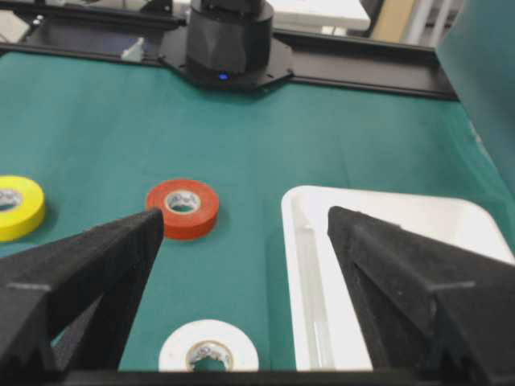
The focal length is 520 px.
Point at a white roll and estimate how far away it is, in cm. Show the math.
Pixel: (215, 339)
Endpoints: (162, 345), (253, 345)
Span in the image = 253 - 162 = 91 px
Physical span ≈ 7.1 cm
Depth = focal length · physical span / span in the image = 520 · 7.1 / 91 = 40.6 cm
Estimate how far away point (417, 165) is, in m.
0.671
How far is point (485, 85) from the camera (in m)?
0.650
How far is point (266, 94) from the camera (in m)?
0.760
